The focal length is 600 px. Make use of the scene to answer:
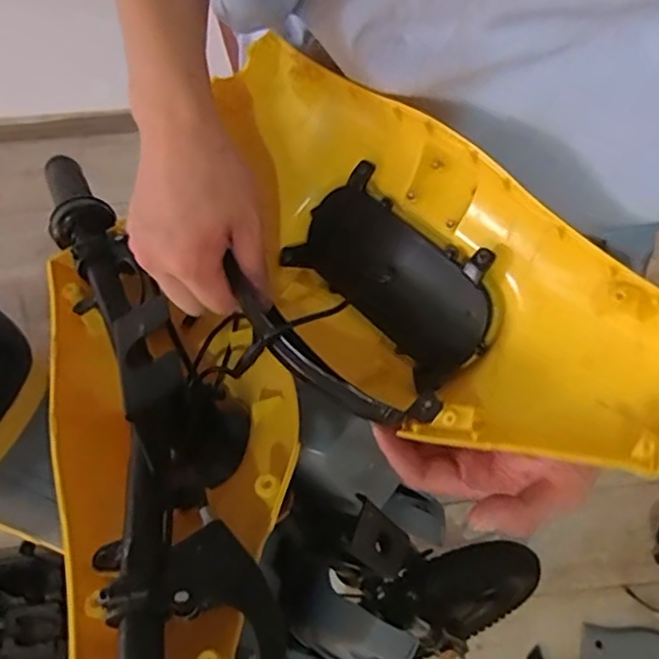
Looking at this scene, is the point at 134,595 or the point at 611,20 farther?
the point at 134,595

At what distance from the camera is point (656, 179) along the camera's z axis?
0.952ft

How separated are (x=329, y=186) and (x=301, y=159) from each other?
3.1cm

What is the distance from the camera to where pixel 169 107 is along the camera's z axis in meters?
0.35

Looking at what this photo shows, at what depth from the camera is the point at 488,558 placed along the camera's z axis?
3.328 feet

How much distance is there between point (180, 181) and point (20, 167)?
1.53 meters

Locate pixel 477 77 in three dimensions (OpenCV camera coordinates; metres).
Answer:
(0.085, -0.144, 0.330)

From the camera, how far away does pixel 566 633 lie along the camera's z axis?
1200mm

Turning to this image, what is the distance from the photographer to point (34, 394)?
87.4cm

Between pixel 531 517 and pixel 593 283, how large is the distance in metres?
0.13

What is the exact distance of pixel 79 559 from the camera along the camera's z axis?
0.36m

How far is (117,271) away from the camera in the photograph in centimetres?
51.7

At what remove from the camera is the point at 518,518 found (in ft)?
1.01

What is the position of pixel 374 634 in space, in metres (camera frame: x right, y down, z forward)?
(0.058, 0.382, 0.764)

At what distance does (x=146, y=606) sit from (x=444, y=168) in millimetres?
298

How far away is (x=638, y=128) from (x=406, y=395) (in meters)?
0.20

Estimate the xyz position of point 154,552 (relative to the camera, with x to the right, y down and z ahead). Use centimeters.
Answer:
(-9.4, 12.1, 33.8)

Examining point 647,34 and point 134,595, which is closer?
point 647,34

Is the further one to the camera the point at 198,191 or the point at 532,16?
the point at 198,191

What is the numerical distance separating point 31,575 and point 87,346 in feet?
3.23

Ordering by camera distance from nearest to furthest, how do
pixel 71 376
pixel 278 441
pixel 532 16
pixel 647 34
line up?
pixel 647 34 → pixel 532 16 → pixel 278 441 → pixel 71 376

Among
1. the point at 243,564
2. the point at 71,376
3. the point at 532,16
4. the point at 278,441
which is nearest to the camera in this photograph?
the point at 532,16

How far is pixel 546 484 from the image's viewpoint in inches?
12.40
